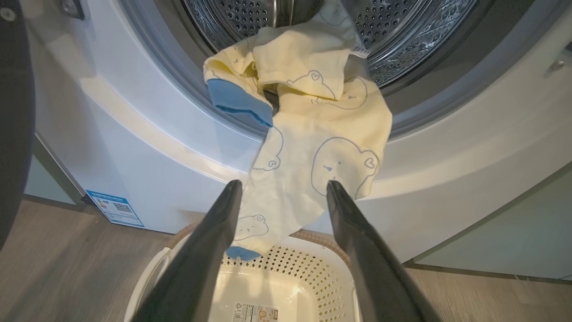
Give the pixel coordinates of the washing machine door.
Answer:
[13,111]

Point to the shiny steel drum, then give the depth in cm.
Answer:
(402,31), 44.6 cm

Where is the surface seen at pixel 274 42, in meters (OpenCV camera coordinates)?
(-0.012, -0.124, 0.238)

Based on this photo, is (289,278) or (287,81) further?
(289,278)

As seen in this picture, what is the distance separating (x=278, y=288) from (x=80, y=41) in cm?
46.6

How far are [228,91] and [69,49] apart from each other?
14.9 centimetres

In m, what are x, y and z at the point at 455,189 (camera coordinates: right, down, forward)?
(0.202, 0.041, 0.256)

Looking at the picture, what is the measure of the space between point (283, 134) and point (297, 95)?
0.170 feet

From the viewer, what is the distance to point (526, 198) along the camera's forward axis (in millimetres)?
261

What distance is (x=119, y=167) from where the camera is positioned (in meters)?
0.28

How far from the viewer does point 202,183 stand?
11.30 inches

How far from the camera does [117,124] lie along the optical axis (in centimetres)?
22.5

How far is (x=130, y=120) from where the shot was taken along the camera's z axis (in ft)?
0.75

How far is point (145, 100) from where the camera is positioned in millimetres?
222

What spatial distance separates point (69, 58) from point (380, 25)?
50.9 cm

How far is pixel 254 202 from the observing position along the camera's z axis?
29.8 cm

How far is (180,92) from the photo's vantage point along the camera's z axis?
21.3 cm

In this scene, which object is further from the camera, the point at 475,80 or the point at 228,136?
the point at 228,136
